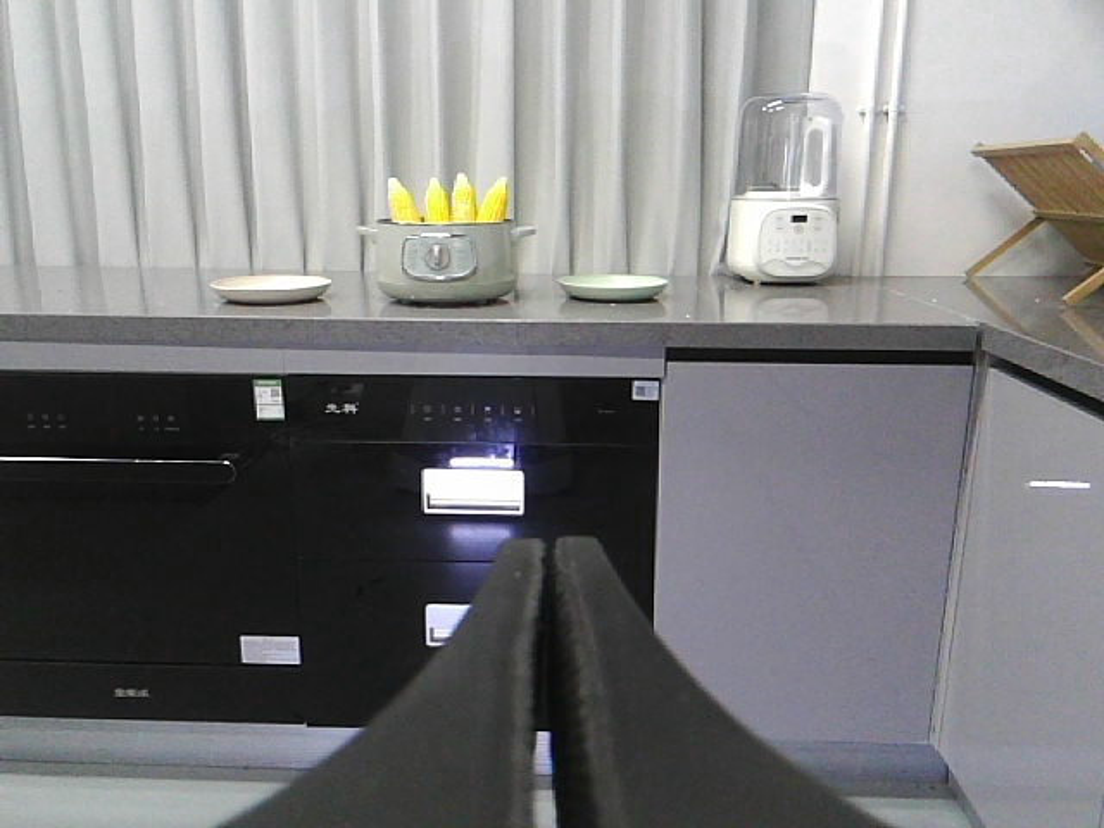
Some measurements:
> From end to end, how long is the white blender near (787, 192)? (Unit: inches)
Roughly 14.2 inches
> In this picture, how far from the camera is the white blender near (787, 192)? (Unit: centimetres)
Roughly 168.9 centimetres
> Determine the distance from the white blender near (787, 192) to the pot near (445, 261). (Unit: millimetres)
Roughly 733 millimetres
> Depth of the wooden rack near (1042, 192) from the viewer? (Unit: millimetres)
Roughly 1664 millimetres
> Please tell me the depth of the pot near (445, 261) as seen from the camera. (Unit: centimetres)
Roughly 136.3 centimetres
